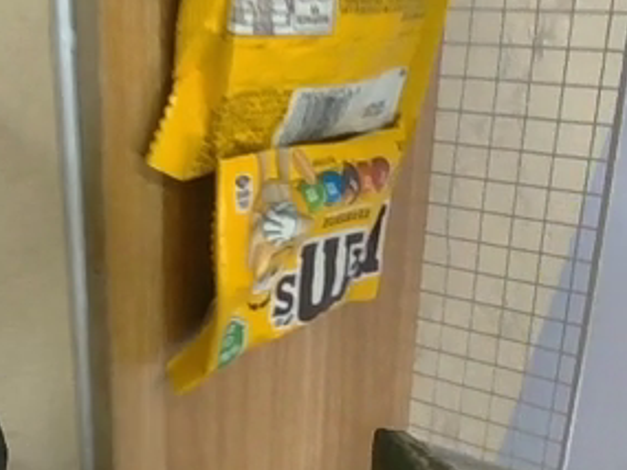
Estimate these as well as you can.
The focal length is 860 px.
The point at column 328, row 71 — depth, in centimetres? 23.7 centimetres.
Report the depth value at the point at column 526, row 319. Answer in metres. 0.363 metres.
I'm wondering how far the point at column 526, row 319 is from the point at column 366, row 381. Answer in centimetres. 7.3 centimetres.
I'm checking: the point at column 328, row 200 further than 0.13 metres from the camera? Yes.
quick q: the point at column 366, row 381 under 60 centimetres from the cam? Yes.
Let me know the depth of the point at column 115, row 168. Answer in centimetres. 20.6 centimetres.
